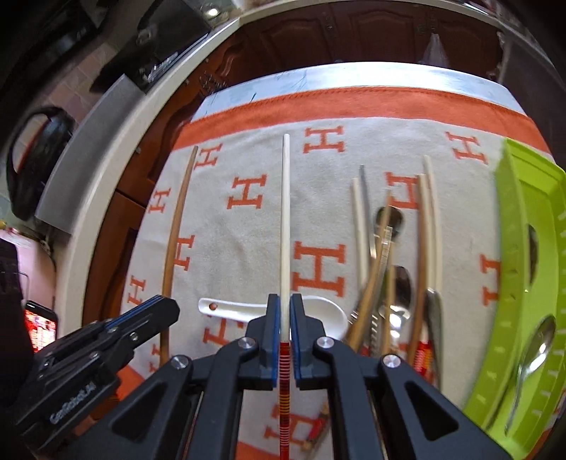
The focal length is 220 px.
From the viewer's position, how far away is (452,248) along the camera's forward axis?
0.144m

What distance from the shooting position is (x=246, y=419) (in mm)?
155

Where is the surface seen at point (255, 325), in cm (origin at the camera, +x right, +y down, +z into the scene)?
(-1.3, 3.7, 9.3)

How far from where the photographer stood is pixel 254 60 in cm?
64.6

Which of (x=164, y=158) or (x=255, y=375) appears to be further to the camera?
(x=164, y=158)

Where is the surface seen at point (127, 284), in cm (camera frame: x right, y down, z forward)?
(-25.1, 6.5, 27.6)

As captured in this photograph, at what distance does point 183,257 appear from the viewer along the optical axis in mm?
244

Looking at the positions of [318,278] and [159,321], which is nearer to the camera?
[159,321]

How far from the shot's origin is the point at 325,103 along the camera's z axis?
247 millimetres

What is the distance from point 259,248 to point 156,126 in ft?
1.272

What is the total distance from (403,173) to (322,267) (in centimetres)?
12.3

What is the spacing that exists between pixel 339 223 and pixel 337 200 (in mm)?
23

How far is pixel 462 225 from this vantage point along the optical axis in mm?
145

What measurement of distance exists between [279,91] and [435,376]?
1.402 ft

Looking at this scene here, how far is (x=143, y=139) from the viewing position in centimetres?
33.4

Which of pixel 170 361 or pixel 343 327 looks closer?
pixel 170 361

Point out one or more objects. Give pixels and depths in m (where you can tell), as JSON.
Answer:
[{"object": "red-and-orange striped handle", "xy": [284, 389]}, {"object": "lime-green slotted plastic tray", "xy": [523, 219]}, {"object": "white ceramic soup spoon", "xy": [233, 309], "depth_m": 0.183}]

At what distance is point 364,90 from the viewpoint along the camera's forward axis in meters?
0.233
